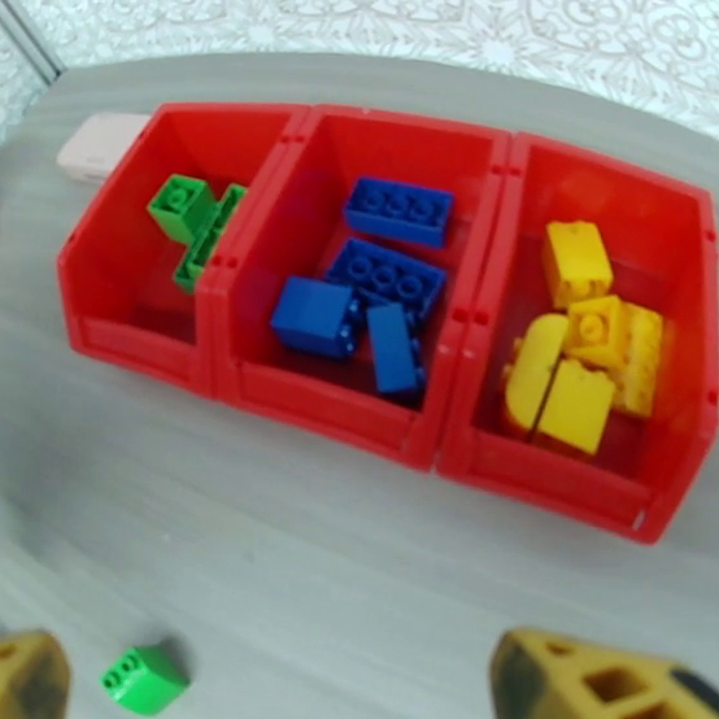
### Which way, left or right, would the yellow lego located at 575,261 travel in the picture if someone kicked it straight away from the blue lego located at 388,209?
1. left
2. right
2.

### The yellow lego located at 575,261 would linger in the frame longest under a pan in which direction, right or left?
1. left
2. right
2.

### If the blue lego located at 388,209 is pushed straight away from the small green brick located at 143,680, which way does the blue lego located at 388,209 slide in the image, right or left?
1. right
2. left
1.

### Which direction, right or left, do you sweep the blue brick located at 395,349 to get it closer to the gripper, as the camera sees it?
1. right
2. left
2.

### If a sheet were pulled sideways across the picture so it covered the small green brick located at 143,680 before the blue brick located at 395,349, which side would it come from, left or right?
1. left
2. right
1.

